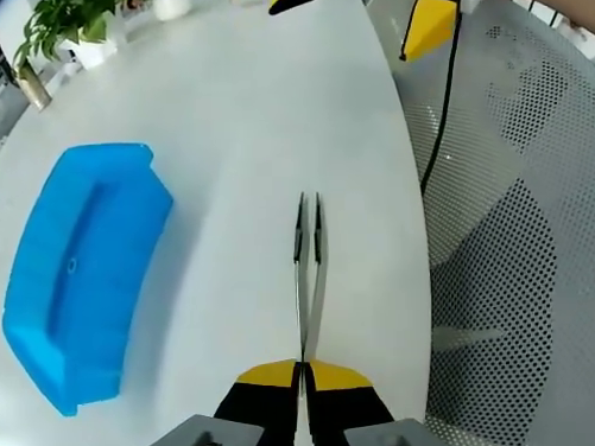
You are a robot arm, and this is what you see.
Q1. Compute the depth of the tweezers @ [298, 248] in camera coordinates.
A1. approximately 154 mm

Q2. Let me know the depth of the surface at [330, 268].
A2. approximately 148 mm

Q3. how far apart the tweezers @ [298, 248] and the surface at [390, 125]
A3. approximately 140 mm

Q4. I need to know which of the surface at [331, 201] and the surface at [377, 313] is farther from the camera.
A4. the surface at [331, 201]

